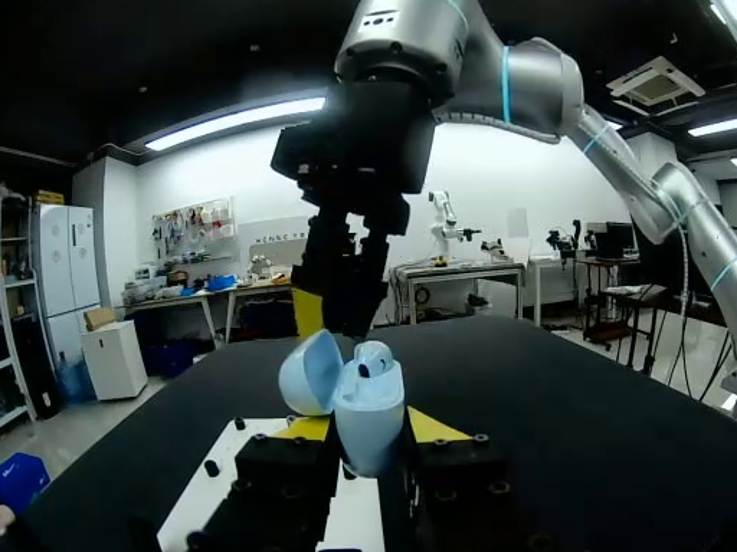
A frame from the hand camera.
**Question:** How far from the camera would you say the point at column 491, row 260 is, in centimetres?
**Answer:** 241.9 cm

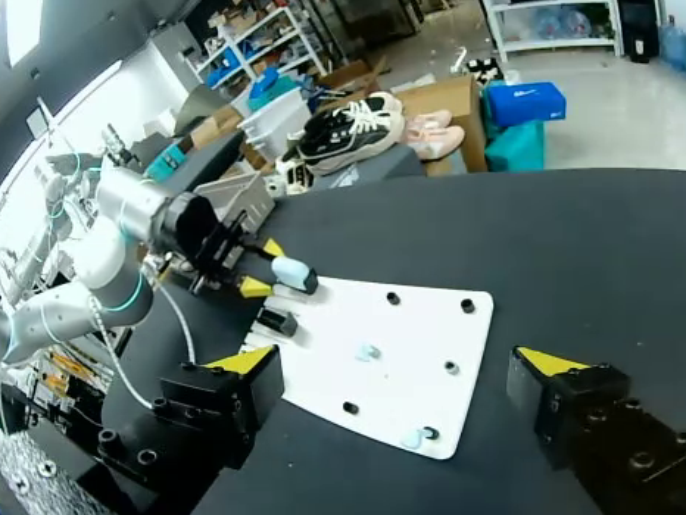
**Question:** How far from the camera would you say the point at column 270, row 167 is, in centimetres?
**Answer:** 190.2 cm

